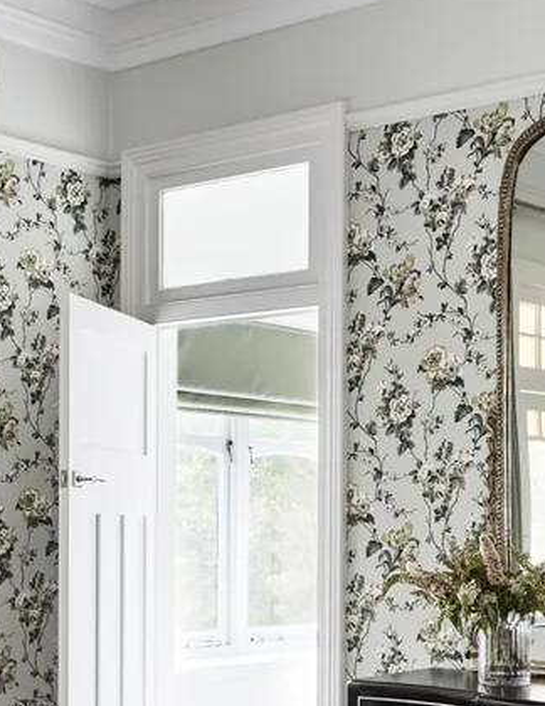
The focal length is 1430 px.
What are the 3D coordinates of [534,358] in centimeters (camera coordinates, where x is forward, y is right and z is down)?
(394, 72, 2)

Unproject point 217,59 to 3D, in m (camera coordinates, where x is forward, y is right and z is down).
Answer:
(4.89, -0.18, -0.97)

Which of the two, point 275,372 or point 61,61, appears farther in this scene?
point 275,372

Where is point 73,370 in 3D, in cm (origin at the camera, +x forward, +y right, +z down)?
(431, -60, 6)

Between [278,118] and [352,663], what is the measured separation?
172cm

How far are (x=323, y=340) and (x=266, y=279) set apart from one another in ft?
1.08

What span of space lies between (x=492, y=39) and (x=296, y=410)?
2.40 meters

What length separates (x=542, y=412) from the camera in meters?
3.90

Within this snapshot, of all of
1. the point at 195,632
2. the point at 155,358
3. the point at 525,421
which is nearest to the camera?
the point at 525,421

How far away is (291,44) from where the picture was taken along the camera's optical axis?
184 inches

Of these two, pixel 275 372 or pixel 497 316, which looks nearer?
pixel 497 316

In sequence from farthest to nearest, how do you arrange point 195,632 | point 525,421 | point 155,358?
point 195,632 → point 155,358 → point 525,421

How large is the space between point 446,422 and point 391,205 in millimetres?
692

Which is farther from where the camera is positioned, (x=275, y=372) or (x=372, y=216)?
(x=275, y=372)

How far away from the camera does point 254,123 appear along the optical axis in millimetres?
4674

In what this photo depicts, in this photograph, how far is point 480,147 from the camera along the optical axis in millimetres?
4154

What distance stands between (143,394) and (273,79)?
43.5 inches

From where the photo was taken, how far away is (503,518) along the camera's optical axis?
3947 millimetres

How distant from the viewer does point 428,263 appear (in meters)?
4.23

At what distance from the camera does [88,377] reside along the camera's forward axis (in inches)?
174

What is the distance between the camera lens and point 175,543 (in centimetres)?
537

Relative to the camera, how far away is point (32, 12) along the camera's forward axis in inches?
192

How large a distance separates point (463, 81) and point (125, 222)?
139 cm
